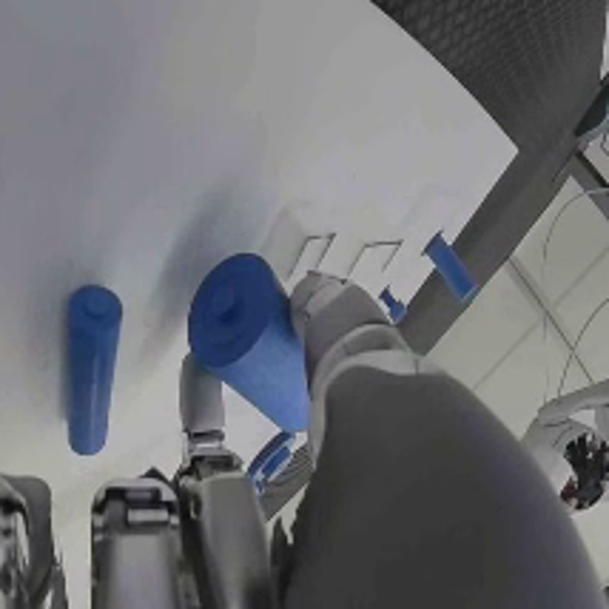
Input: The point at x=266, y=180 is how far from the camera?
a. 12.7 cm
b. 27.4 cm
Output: a
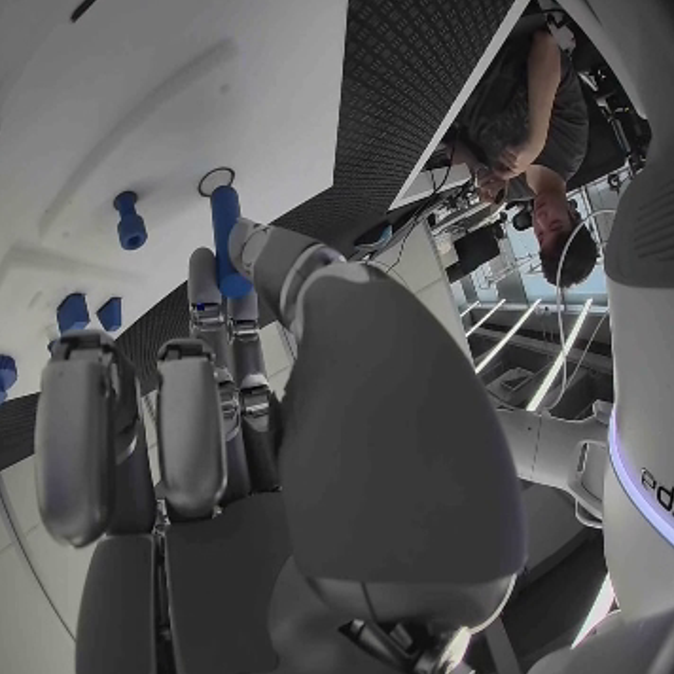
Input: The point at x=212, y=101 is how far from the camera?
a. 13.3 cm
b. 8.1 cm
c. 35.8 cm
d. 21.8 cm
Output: b
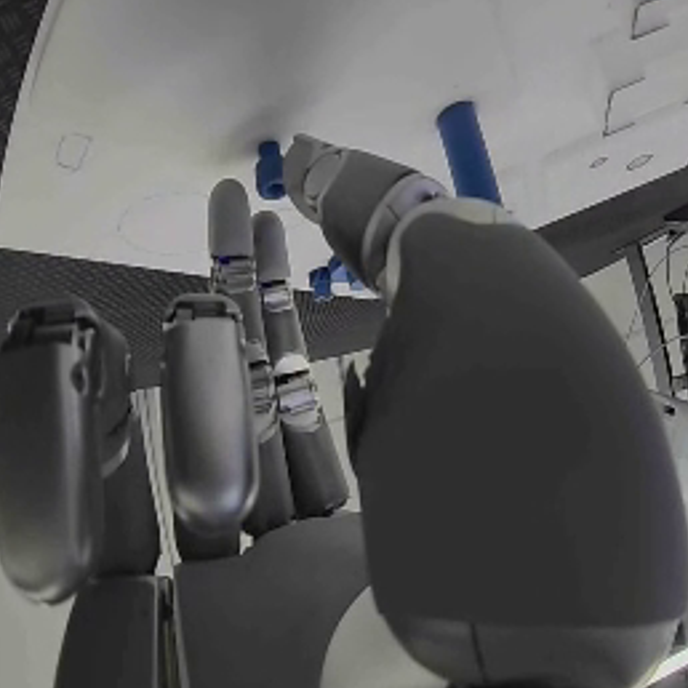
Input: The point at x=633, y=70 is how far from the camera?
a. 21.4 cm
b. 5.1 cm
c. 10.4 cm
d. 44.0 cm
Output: c
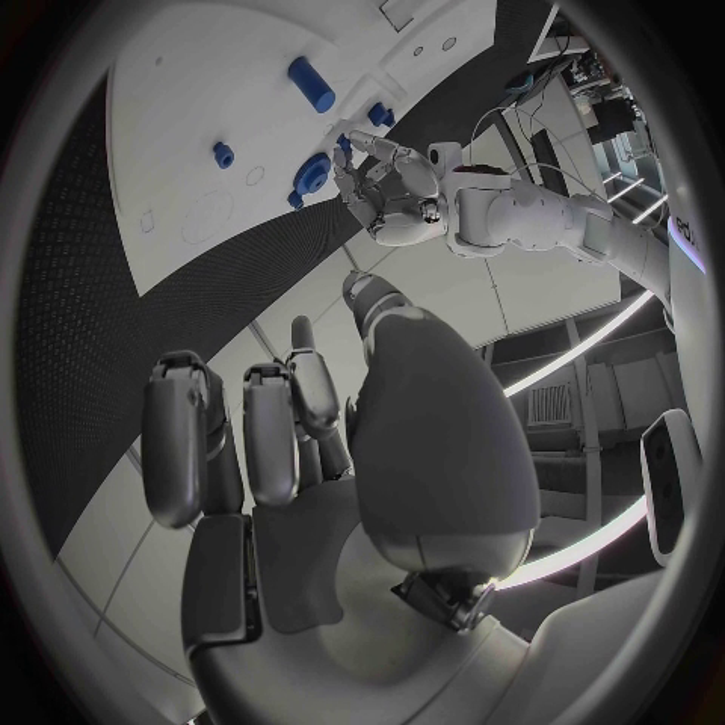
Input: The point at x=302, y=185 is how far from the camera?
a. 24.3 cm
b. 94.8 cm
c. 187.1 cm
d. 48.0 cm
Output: a
